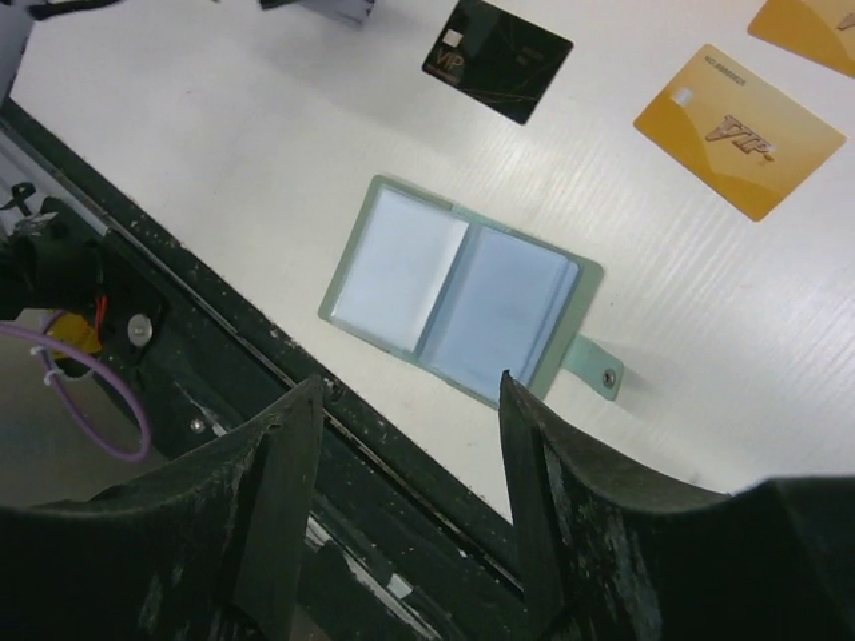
Say how far the tool tip is from the black VIP credit card located at (490, 54). I need it in centimetres. Digits only. -> 26
Give the straight-line distance between the tan-gold credit card located at (752, 143) and the tool tip. I need it in centimetres. Digits only. -> 23
